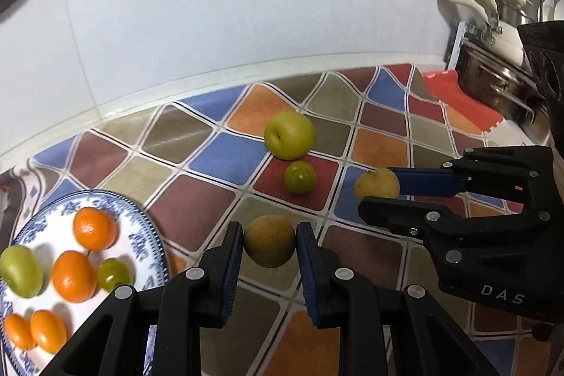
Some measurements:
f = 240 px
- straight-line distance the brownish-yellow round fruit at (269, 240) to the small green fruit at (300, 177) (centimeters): 11
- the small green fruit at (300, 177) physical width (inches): 1
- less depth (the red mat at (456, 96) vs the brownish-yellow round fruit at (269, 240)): brownish-yellow round fruit
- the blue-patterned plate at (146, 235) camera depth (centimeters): 17
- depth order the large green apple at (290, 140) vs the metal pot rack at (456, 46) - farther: metal pot rack
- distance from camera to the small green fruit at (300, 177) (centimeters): 20
